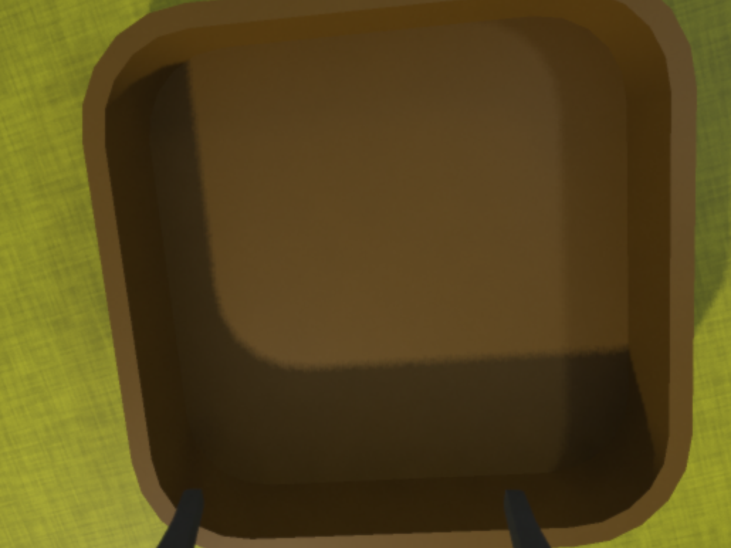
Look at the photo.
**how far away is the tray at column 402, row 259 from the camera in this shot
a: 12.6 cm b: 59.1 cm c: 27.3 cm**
c

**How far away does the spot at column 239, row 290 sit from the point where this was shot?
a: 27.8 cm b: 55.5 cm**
a

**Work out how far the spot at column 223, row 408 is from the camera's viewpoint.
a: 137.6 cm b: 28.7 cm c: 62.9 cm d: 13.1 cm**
b

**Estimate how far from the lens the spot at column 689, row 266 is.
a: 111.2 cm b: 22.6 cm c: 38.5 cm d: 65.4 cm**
b

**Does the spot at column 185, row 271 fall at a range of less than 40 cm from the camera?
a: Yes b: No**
a

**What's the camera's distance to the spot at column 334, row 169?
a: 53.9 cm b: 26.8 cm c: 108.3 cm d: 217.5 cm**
b

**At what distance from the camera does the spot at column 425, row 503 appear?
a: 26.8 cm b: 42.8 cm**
a

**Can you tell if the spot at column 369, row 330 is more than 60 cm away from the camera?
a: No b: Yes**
a

